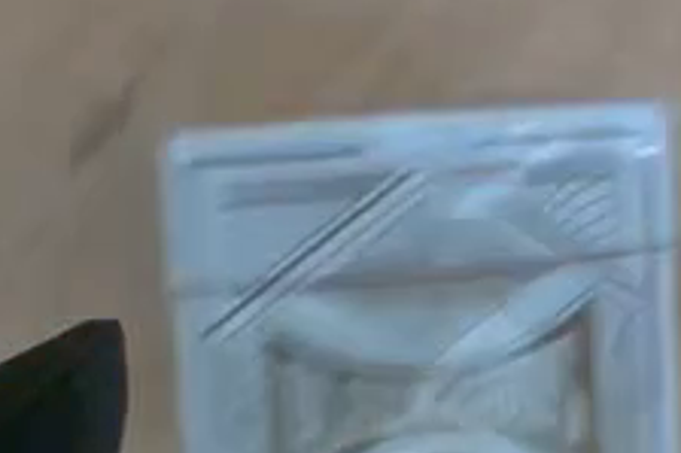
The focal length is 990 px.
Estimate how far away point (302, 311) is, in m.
0.127
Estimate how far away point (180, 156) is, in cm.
12.4
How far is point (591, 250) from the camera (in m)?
0.133
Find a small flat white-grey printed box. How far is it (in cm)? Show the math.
Position in the image: (424, 408)
Edges: (184, 429), (679, 414)
Size in the image = sqrt((679 - 184)^2 + (429 - 414)^2) = 495 px
Real size ≈ 6.9 cm
Distance from the camera = focal length * real size / size in the image = 990 * 6.9 / 495 = 13.8 cm
